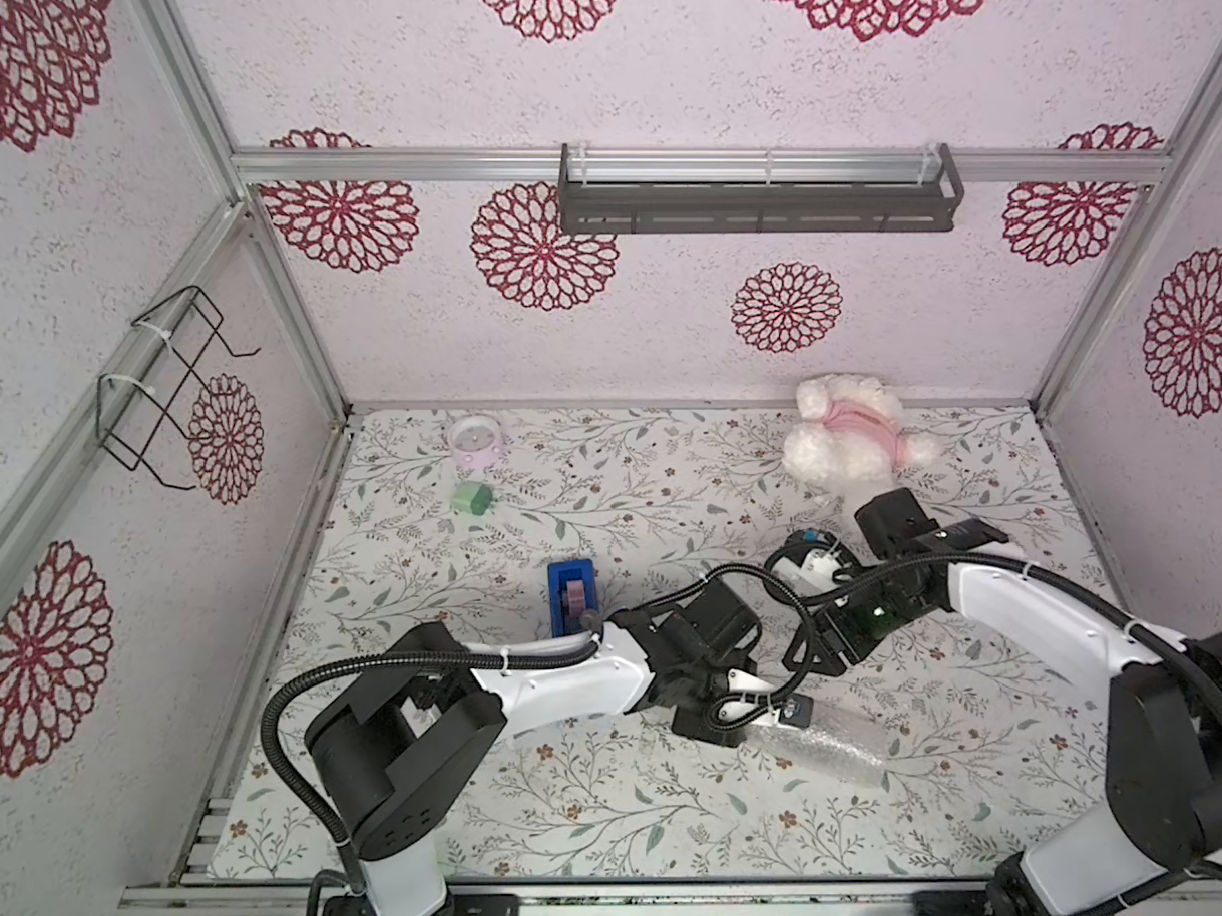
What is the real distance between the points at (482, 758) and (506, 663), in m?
0.061
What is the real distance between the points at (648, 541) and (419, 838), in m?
0.606
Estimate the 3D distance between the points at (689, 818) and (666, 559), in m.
0.346
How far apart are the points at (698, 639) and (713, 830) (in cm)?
26.8
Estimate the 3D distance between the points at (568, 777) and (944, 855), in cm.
42.1
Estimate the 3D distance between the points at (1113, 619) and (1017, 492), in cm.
65.8
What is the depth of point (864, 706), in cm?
91.6
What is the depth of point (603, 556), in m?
1.055
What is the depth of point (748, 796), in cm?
84.6
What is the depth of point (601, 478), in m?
1.143
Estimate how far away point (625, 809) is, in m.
0.839
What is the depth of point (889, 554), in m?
0.756
